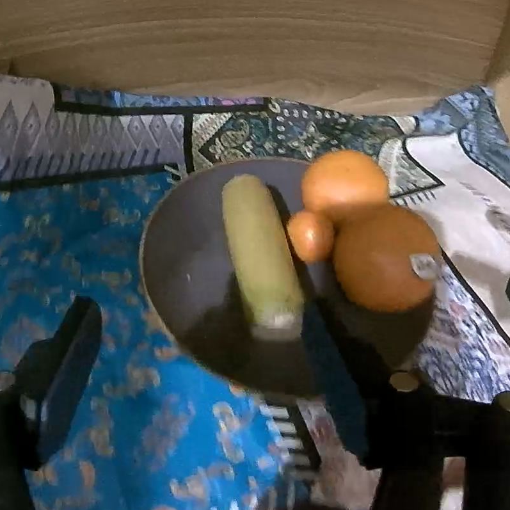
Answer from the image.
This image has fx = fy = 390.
| the small orange fruit @ (x=310, y=235) depth | 0.240 metres |
| the sticker @ (x=423, y=266) depth (from camera) | 0.191 metres |
| the dark round plate @ (x=197, y=320) camera distance | 0.215 metres |
| the dark round plate @ (x=197, y=320)–the small orange fruit @ (x=310, y=235) distance | 0.088 metres |
| breadth of the pale green-yellow cylindrical fruit @ (x=259, y=257) | 0.034 metres |
